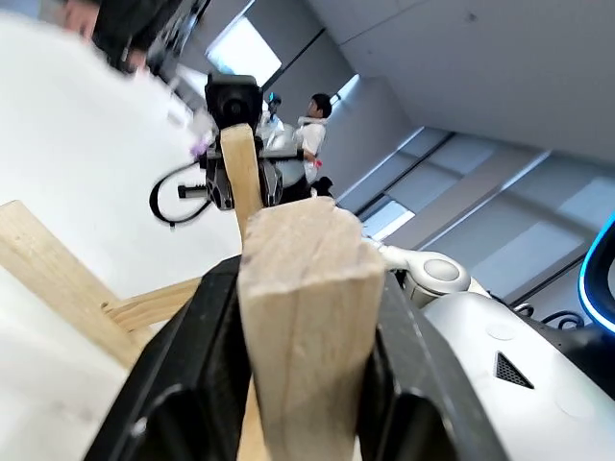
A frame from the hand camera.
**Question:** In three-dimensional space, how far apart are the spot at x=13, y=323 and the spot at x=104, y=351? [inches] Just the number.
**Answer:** 2.6

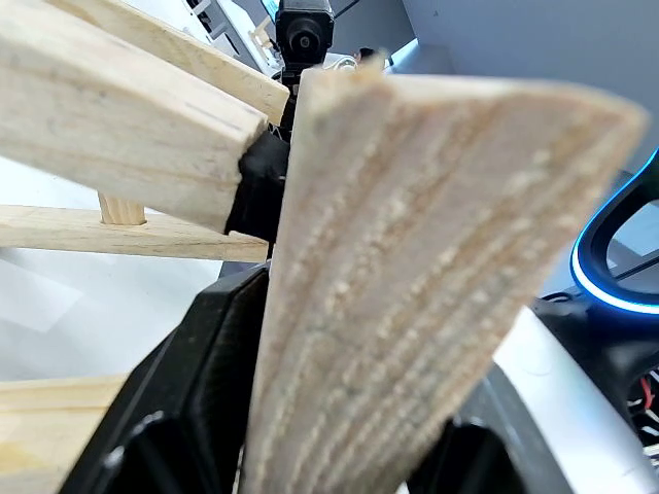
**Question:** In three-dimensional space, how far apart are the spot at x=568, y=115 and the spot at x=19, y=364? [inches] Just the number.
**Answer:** 12.2

